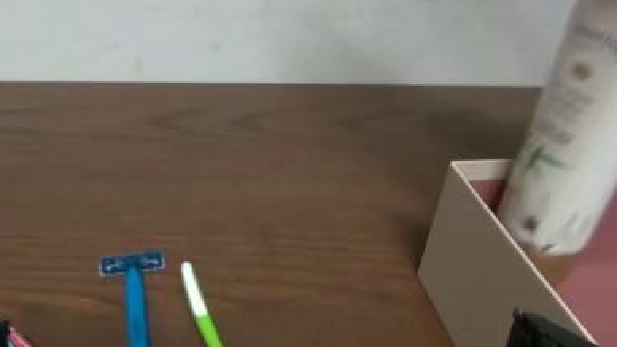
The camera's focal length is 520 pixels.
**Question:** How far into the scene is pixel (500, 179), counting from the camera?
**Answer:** 12.8 in

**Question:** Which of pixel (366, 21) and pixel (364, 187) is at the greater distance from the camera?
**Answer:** pixel (366, 21)

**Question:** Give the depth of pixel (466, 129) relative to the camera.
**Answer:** 22.3 in

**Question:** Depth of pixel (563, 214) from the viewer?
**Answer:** 11.2 in

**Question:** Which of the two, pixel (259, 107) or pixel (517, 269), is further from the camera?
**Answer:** pixel (259, 107)

